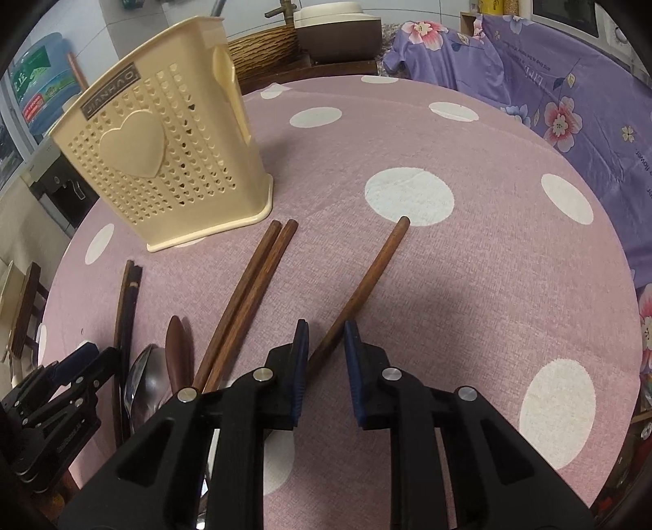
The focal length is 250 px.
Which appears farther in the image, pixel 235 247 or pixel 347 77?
pixel 347 77

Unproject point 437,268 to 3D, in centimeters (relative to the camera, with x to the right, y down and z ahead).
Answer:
(6.8, 0.3, 14.2)

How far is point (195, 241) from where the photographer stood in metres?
0.19

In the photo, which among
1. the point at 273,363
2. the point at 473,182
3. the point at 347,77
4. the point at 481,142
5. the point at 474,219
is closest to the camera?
the point at 273,363

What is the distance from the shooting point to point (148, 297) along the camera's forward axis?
0.553ft

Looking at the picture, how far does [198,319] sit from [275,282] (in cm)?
6.0

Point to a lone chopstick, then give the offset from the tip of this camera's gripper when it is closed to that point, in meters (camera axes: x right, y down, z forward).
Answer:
(367, 281), offset (0.022, -0.026, 0.013)

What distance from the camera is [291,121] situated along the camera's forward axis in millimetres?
293

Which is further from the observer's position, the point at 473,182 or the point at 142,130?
the point at 473,182

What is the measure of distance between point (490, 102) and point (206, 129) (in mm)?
816

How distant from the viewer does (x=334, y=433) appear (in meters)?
0.10

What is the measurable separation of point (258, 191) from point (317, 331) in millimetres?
111

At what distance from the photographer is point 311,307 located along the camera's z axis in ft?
0.47

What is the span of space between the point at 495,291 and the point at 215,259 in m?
0.19

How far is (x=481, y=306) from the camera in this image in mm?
123

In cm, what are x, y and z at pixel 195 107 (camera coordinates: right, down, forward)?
(-7.3, -8.8, 10.6)

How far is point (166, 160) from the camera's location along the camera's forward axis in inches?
5.13

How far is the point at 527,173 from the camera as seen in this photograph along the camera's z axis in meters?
0.18
